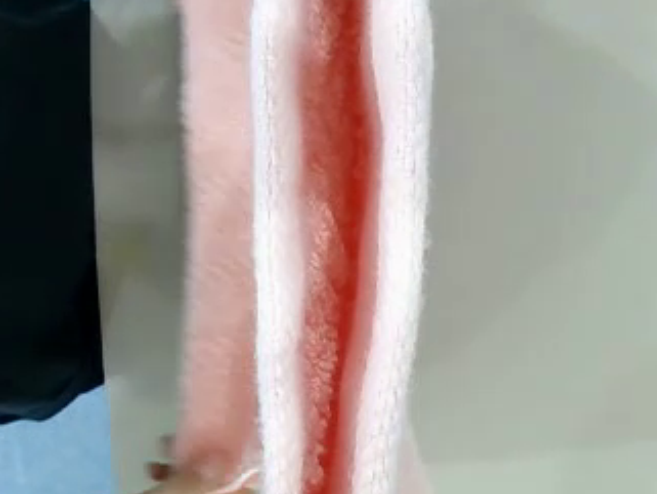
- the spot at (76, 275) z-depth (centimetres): 57.1
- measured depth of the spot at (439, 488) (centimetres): 50.4
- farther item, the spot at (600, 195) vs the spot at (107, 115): spot at (107, 115)
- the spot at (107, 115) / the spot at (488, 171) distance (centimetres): 30.1
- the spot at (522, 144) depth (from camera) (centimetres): 49.1
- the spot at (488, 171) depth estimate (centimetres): 49.7
